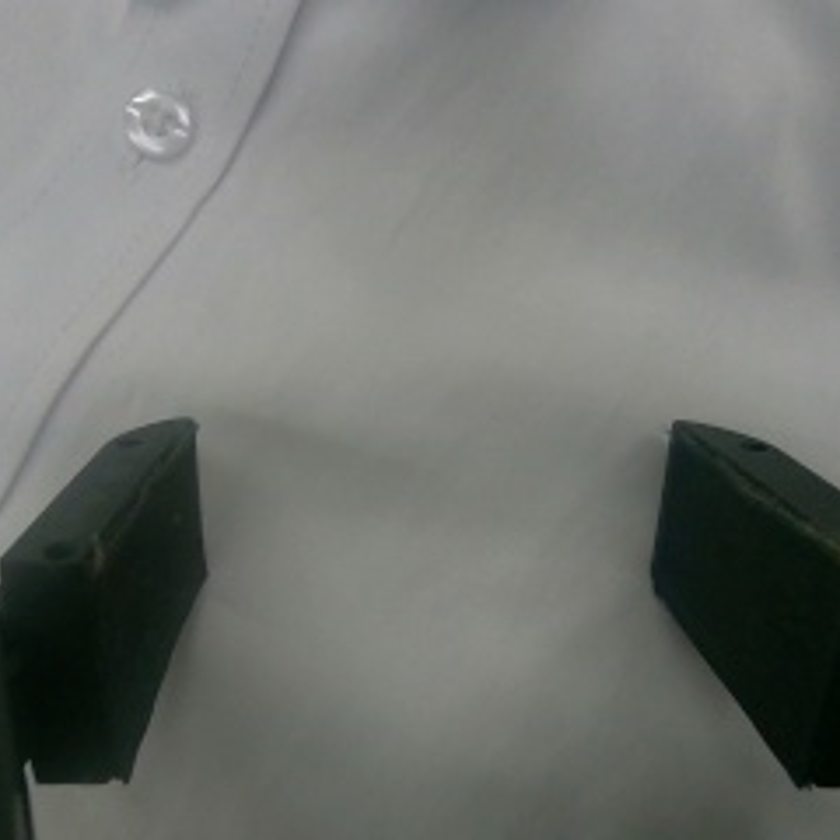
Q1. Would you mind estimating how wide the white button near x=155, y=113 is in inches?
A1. 0.4 inches

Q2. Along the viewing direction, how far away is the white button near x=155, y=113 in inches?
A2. 4.9 inches

